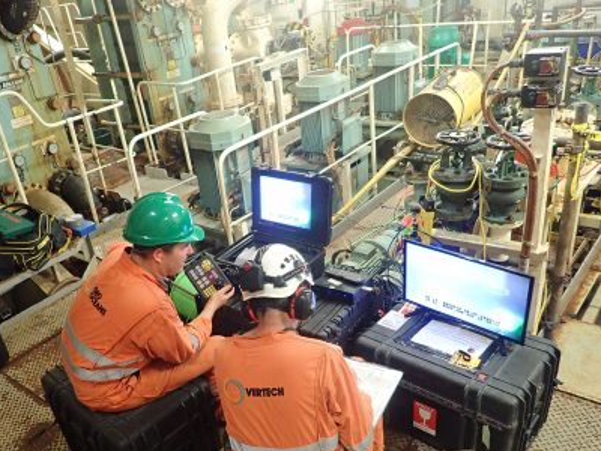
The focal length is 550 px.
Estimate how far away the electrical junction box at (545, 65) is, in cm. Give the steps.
Edge pixels: (522, 63), (567, 63)
Real span ≈ 21.8 cm
Span in the image = 567 - 522 = 45 px
Distance = focal length * real span / span in the image = 550 * 21.8 / 45 = 266.4 cm
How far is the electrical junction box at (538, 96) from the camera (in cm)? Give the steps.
Edge pixels: (519, 96), (560, 96)
Real span ≈ 20.4 cm
Span in the image = 560 - 519 = 41 px
Distance = focal length * real span / span in the image = 550 * 20.4 / 41 = 273.7 cm
